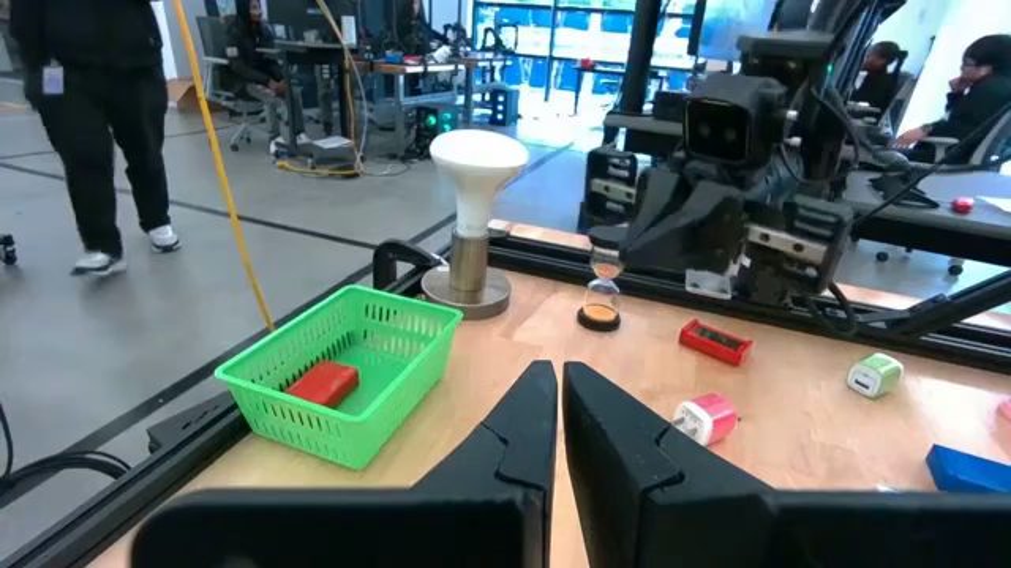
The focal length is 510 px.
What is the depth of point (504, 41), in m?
4.095
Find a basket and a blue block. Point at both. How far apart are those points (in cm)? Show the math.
Basket: at (381, 332), depth ≈ 44.6 cm
Blue block: at (967, 474), depth ≈ 34.9 cm
Offset in the image plane ≈ 43.6 cm
Depth offset = 44.6 − 34.9 = 9.7 cm
Straight-line distance = √(offset in the image plane² + depth offset²) = √(43.6² + 9.7²) = 44.7 cm
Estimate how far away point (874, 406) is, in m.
0.436
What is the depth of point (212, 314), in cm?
204.8
